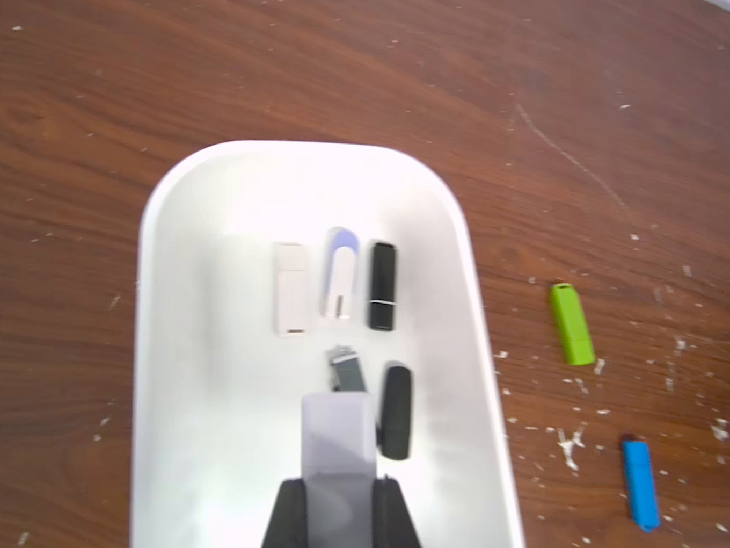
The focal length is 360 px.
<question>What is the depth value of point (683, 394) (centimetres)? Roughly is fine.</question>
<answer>roughly 31 cm</answer>
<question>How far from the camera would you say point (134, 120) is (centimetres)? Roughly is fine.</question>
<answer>roughly 23 cm</answer>
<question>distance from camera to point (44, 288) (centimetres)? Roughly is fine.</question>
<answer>roughly 20 cm</answer>
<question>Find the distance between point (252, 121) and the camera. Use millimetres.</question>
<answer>roughly 258 mm</answer>
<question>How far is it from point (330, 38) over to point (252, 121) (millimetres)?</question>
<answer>roughly 102 mm</answer>
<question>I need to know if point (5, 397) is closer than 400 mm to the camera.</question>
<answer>yes</answer>
